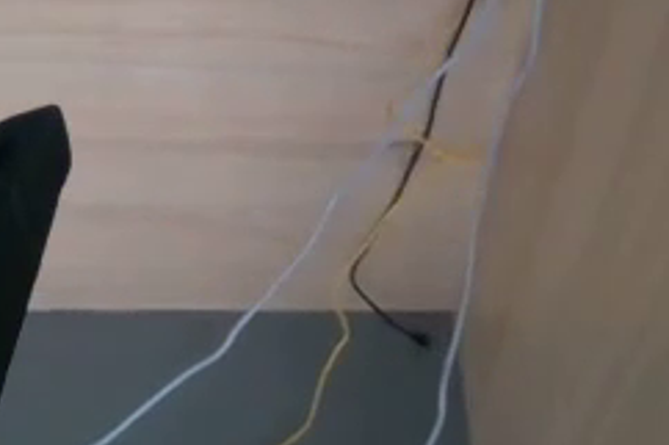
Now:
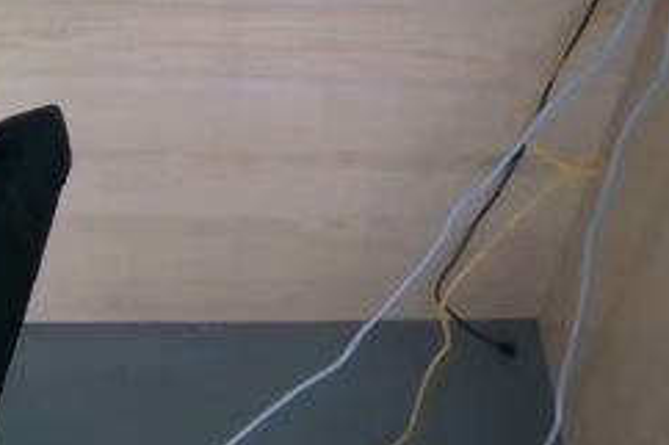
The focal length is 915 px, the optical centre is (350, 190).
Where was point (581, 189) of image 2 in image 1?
[482, 180]
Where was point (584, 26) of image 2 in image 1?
[464, 13]
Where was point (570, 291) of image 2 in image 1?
[475, 283]
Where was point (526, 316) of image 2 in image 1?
[441, 308]
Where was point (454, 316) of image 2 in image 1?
[374, 307]
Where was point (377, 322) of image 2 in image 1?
[289, 311]
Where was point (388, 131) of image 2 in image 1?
[278, 118]
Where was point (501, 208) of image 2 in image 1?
[402, 198]
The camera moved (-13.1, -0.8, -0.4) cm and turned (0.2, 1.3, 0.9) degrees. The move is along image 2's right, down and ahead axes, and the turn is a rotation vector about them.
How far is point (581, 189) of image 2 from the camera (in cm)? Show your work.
In image 1: (482, 180)
Lens distortion: small
With the camera's turn undone = (482, 180) rotated by (-0.2, -1.3, -0.9) degrees = (461, 181)
Parallax in x = 461 - 581 = -120 px
Pixels from centre = 461 - 350 = 111 px
Depth = (focal length · move right - pixels from centre · move ahead) / parallax = (915 · (-13.1) - 111 · (-0.4)) / (-120) = (-11986.5 - (-44.4)) / (-120) = -11942.1 / (-120) = 99.5 cm
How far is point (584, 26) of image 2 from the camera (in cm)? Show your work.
In image 1: (464, 13)
Lens distortion: small
With the camera's turn undone = (464, 13) rotated by (-0.2, -1.3, -0.9) degrees = (440, 15)
Parallax in x = 440 - 584 = -144 px
Pixels from centre = 440 - 350 = 90 px
Depth = (focal length · move right - pixels from centre · move ahead) / parallax = (915 · (-13.1) - 90 · (-0.4)) / (-144) = (-11986.5 - (-36)) / (-144) = -11950.5 / (-144) = 83.0 cm
